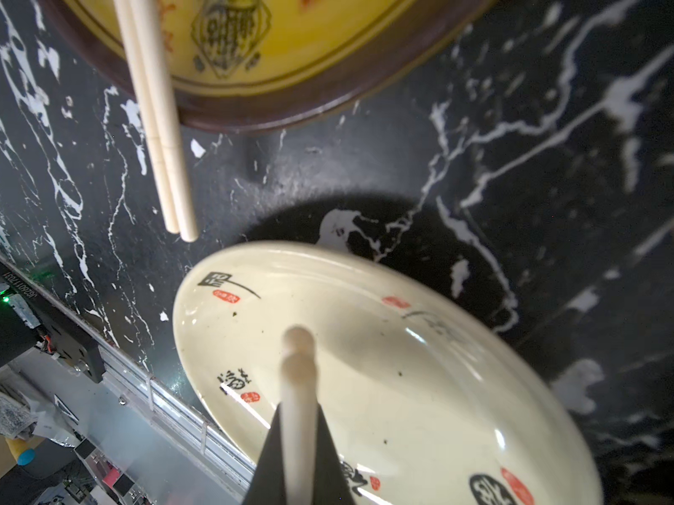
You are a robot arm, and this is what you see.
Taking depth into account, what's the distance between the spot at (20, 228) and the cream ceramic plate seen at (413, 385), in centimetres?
29.3 centimetres.
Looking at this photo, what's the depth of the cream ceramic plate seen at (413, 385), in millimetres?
98 millimetres.
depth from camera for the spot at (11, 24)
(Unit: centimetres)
9.9 centimetres.
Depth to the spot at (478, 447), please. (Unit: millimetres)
99 millimetres.
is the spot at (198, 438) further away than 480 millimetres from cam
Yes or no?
No.
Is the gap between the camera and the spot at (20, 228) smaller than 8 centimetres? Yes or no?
No.
